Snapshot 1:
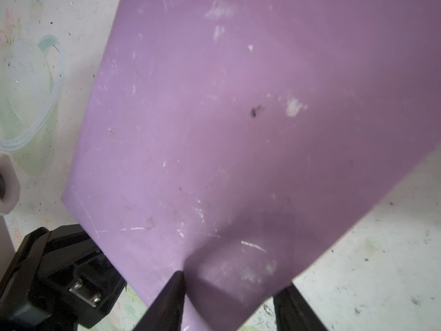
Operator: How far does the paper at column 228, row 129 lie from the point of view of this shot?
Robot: approximately 3.0 in
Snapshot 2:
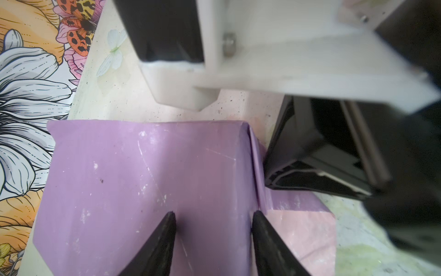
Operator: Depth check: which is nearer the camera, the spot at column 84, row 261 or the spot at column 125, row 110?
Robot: the spot at column 84, row 261
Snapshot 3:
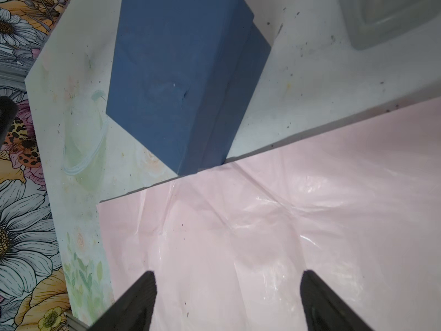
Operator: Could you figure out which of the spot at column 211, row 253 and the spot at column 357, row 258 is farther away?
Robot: the spot at column 211, row 253
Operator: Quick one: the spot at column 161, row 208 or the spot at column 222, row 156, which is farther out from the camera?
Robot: the spot at column 161, row 208
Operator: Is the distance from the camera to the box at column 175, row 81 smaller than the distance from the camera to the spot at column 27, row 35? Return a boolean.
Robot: true
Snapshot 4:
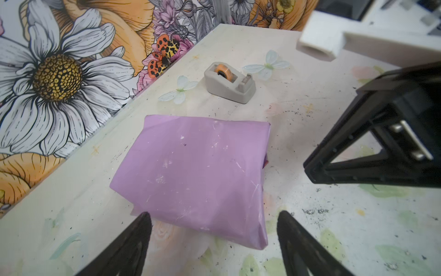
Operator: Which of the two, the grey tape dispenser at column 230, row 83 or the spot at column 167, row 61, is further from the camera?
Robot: the spot at column 167, row 61
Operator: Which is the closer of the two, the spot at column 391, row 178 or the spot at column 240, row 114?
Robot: the spot at column 391, row 178
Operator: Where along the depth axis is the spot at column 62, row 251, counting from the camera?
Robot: approximately 10.5 in
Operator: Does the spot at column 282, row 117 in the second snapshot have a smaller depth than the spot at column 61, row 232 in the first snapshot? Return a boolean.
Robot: true
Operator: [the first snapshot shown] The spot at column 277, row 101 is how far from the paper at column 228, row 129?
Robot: approximately 0.9 in
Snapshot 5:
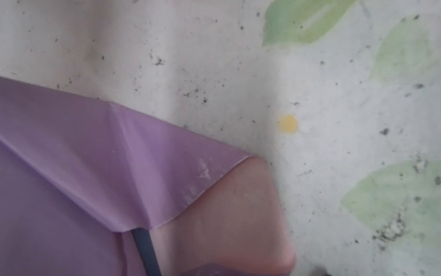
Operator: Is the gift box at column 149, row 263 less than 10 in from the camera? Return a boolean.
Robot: true
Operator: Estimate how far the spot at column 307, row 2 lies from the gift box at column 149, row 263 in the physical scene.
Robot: approximately 4.9 in
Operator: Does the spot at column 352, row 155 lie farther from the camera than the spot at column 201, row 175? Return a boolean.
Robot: false
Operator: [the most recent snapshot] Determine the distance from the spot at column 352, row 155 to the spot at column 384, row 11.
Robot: approximately 1.9 in
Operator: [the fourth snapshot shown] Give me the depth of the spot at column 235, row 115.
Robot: approximately 13.3 in
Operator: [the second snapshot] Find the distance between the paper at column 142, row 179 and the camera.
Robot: approximately 4.4 in
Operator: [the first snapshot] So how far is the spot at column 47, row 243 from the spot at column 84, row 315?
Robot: approximately 2.4 in
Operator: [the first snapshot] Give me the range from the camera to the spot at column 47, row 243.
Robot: approximately 6.0 in
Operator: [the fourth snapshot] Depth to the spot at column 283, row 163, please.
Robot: approximately 10.1 in
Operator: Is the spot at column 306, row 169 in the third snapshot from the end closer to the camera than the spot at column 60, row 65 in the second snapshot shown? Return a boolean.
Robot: true
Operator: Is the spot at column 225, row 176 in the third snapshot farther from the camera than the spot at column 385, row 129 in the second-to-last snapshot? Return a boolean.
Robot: true
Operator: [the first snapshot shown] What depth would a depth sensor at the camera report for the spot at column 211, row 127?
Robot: approximately 3.2 in
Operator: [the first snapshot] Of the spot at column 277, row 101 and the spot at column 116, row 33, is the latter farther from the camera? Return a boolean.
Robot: true
